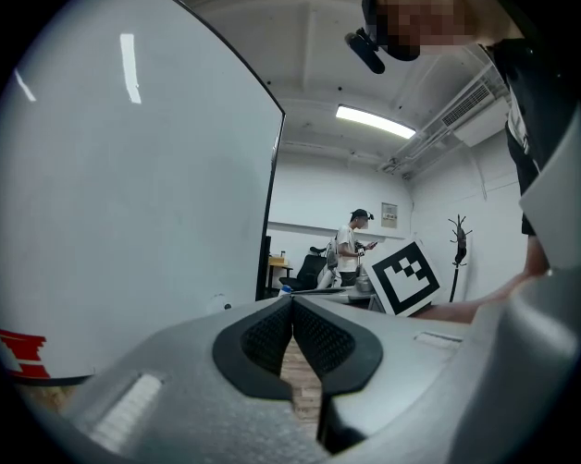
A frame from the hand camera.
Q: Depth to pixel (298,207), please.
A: 287 cm.
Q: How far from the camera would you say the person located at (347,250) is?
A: 169 cm.
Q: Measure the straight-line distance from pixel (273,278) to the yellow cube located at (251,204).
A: Not in view.
